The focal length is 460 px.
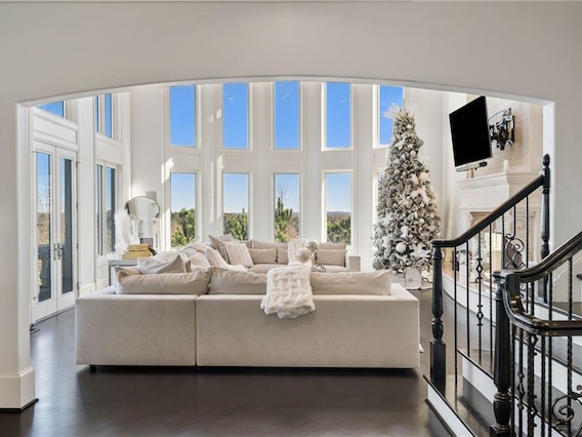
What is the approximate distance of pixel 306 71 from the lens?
11.0ft

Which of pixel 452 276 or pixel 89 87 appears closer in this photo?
pixel 89 87

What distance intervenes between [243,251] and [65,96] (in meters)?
5.69

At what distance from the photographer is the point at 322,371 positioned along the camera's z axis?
4231 mm

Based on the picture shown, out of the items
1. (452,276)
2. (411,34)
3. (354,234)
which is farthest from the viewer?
(354,234)

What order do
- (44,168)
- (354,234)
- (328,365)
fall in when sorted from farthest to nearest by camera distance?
(354,234)
(44,168)
(328,365)

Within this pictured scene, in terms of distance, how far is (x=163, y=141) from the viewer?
1052cm

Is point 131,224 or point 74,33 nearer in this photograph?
point 74,33

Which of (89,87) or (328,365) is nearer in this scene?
(89,87)

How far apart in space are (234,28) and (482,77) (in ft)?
6.06

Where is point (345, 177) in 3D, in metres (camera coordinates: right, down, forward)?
(1.32, -0.97, 11.06)

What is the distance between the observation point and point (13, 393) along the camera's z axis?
341 centimetres

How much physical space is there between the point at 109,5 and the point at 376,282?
10.6 ft

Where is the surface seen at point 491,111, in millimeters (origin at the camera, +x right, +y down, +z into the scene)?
(3540, -1893, 8158)

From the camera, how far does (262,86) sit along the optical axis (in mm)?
11054

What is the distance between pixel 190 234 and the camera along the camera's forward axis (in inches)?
428

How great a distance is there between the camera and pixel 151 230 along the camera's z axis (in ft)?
31.8

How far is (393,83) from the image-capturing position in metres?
3.47

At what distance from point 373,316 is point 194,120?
26.8ft

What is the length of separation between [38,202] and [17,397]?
11.7ft

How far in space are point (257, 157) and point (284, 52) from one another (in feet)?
25.7

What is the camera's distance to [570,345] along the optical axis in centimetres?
184

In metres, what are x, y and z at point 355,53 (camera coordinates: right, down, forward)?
(0.47, -1.21, 3.37)
